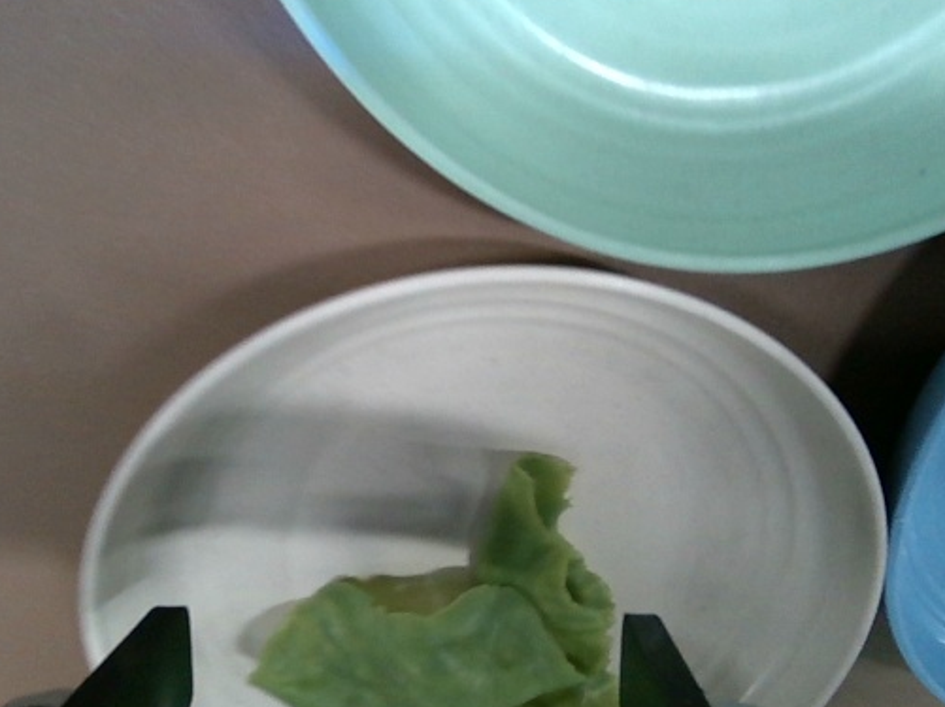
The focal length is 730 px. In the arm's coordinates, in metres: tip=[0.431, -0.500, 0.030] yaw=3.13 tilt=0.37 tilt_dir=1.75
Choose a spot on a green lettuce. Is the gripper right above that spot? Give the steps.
Green lettuce: at (485, 657)
Spot straight below the gripper: (404, 559)
Error right in the picture ≈ 0.020 m
Error up in the picture ≈ -0.022 m
Picture right, in the arm's axes = (cos(yaw), sin(yaw)) = (cos(3.13), sin(3.13)) = (-1.000, 0.012)
Picture up, in the arm's axes = (-sin(yaw), cos(yaw)) = (-0.012, -1.000)
Move = error right × picture right + error up × picture up = 0.020 × (-1.000, 0.012) + (-0.022) × (-0.012, -1.000) = (-0.020, 0.022) m
Target = tip + move = (0.431, -0.500) + (-0.020, 0.022) = (0.411, -0.478) m
Length of the move = √((-0.020)² + 0.022²) = 0.030 m
Lined up (within 0.02 m)? 0.030 ≥ 0.02, so no
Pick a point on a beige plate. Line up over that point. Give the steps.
Beige plate: at (732, 459)
Spot straight below the gripper: (404, 559)
Error right in the picture ≈ 0.083 m
Error up in the picture ≈ 0.028 m
Picture right, in the arm's axes = (cos(yaw), sin(yaw)) = (cos(3.13), sin(3.13)) = (-1.000, 0.012)
Picture up, in the arm's axes = (-sin(yaw), cos(yaw)) = (-0.012, -1.000)
Move = error right × picture right + error up × picture up = 0.083 × (-1.000, 0.012) + 0.028 × (-0.012, -1.000) = (-0.083, -0.027) m
Target = tip + move = (0.431, -0.500) + (-0.083, -0.027) = (0.348, -0.527) m
Length of the move = √((-0.083)² + (-0.027)²) = 0.087 m
Lined up already (within 0.02 m)? 0.087 ≥ 0.02, so no
